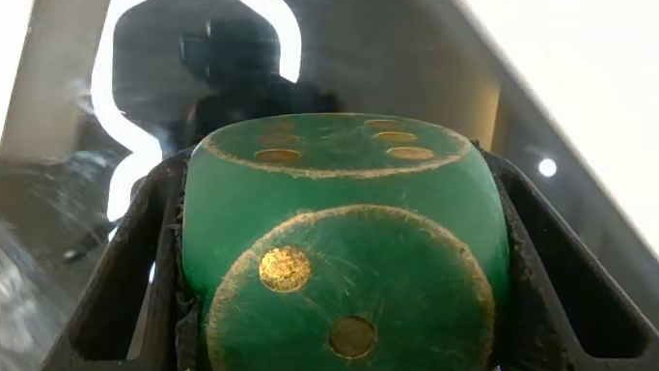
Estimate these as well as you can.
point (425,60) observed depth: 8.3 in
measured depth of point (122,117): 7.9 in
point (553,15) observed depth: 8.5 in
